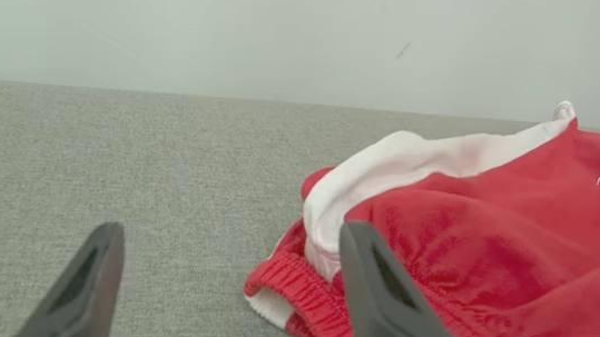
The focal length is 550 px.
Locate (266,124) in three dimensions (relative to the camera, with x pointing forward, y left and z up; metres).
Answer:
(0.324, 0.021, 0.026)

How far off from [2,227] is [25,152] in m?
0.056

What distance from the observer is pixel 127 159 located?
9.70 inches

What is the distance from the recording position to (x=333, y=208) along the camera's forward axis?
183 mm

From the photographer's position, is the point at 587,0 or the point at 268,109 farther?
the point at 587,0

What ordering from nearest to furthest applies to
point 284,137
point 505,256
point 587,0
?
point 505,256 → point 284,137 → point 587,0

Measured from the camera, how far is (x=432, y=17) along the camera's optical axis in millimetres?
526

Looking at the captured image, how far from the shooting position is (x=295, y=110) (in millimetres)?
355

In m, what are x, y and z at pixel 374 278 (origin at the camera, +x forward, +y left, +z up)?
(0.091, -0.012, -0.018)

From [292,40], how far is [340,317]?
0.372 m

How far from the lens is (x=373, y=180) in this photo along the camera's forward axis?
19.3 cm

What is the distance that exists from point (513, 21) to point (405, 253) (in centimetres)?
44.3

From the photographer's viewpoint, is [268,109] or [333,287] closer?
[333,287]

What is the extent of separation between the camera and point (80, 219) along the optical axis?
20.1cm

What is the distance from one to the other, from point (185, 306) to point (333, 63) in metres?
0.382

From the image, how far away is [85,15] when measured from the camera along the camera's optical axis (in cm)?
44.2

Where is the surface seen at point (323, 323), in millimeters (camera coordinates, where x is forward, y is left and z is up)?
(166, -7, -47)

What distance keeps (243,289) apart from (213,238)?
0.029 metres

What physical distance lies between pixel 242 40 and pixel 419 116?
18.0cm

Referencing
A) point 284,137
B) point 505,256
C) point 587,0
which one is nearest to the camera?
point 505,256

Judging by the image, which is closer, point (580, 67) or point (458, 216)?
point (458, 216)

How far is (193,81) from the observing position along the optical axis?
1.628ft

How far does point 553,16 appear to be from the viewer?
556mm
